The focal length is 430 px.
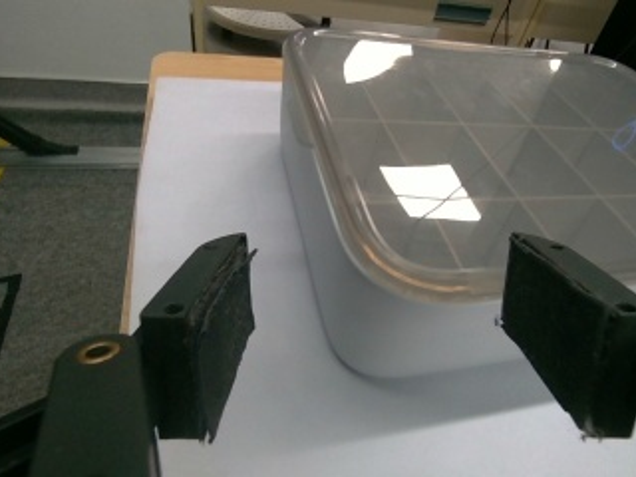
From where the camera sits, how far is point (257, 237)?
0.900ft

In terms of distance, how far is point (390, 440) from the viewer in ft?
0.645

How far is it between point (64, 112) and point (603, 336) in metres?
1.603

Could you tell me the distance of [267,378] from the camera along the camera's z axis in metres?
0.210

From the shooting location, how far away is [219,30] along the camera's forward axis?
1.872m

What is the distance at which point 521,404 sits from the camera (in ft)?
0.713

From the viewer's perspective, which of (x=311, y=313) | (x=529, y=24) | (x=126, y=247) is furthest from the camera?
(x=529, y=24)

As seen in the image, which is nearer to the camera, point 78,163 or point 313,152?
point 313,152

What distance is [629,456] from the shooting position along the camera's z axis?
0.206 m

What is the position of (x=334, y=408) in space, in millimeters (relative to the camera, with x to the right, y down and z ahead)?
(8, 81, 204)

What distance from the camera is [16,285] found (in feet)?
3.098

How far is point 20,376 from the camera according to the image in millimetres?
815

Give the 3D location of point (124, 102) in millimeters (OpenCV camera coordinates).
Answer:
(-638, -450, 1445)

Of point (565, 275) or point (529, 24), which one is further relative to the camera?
point (529, 24)

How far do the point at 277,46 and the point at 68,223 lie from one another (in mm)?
1185

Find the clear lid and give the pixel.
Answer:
(509, 158)

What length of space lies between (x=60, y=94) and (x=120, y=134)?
25.6 centimetres
